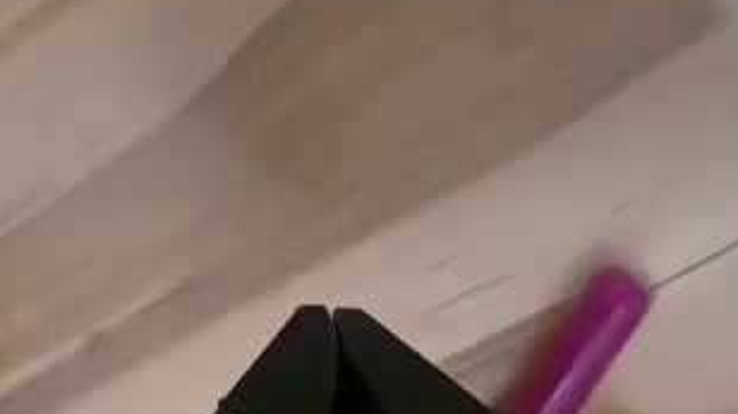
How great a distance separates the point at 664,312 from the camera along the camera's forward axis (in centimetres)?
14.8

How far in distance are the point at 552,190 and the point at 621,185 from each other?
11 millimetres

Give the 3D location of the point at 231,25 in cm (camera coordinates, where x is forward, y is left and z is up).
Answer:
(10.6, 1.9, 2.5)

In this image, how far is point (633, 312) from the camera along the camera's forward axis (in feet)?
0.466

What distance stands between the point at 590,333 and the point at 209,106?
79 millimetres

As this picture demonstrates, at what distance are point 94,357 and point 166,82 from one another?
0.180ft

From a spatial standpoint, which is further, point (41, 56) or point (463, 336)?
point (463, 336)

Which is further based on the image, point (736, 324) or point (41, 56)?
point (736, 324)

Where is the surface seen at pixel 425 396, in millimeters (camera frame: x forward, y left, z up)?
(78, -5, -19)

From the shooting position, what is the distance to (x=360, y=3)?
0.108m

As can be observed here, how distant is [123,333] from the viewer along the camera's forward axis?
131mm

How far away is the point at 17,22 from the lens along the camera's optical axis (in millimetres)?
101

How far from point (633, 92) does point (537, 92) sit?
0.58 inches

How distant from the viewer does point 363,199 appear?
124mm

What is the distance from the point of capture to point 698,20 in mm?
117

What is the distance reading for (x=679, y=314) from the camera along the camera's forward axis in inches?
5.85

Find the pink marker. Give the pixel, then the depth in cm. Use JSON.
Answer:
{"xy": [583, 352], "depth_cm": 14.4}
